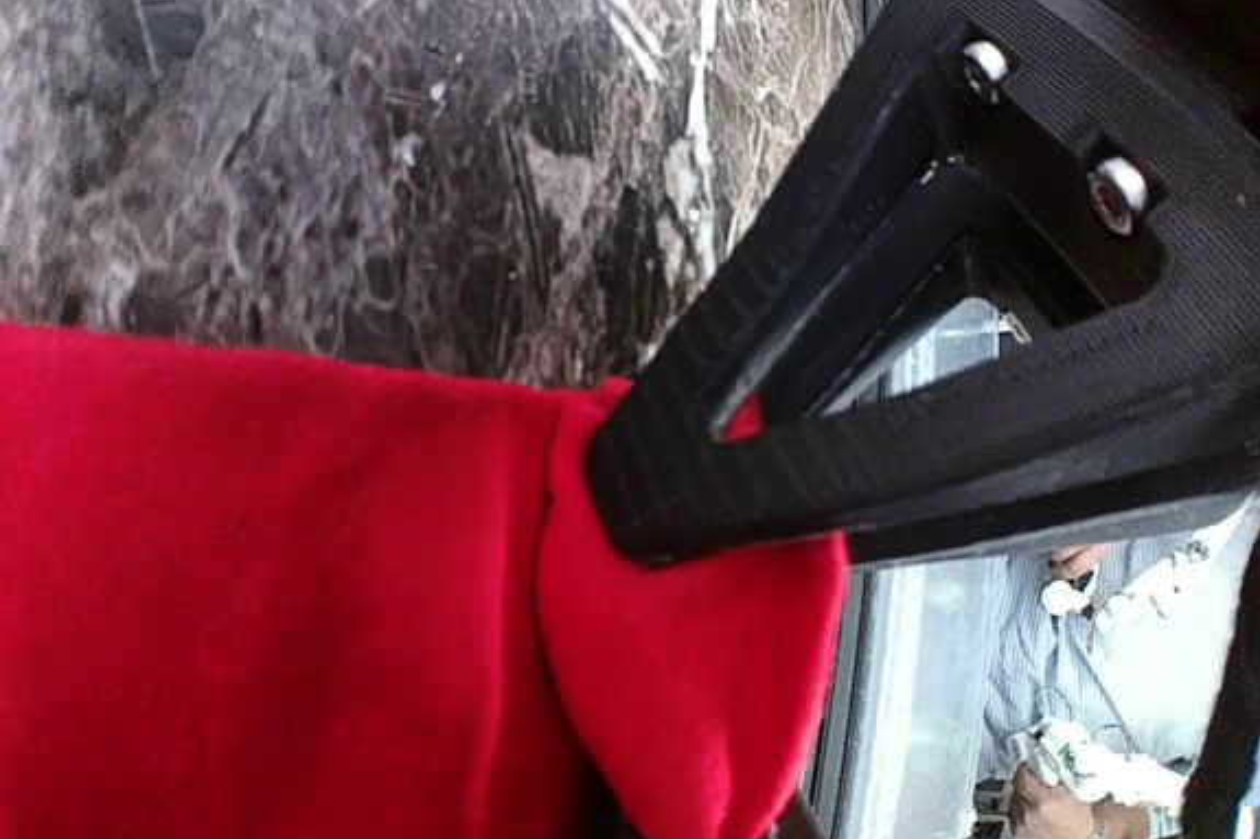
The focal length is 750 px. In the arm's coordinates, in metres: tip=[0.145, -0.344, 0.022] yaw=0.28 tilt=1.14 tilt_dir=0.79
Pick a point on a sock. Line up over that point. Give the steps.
Sock: at (285, 627)
Going straight down, the gripper lands at: (632, 766)
Gap right in the picture ≈ -0.049 m
Gap up in the picture ≈ 0.032 m
Picture right, in the arm's axes = (cos(yaw), sin(yaw)) = (cos(0.28), sin(0.28)) = (0.961, 0.276)
Picture up, in the arm's axes = (-sin(yaw), cos(yaw)) = (-0.276, 0.961)
Move = gap right * picture right + gap up * picture up = -0.049 * (0.961, 0.276) + 0.032 * (-0.276, 0.961) = (-0.056, 0.017) m
Target = tip + move = (0.145, -0.344) + (-0.056, 0.017) = (0.089, -0.327) m
Length of the move = sqrt((-0.056)^2 + 0.017^2) = 0.059 m
Lined up already (within 0.02 m)? 0.059 >= 0.02, so no
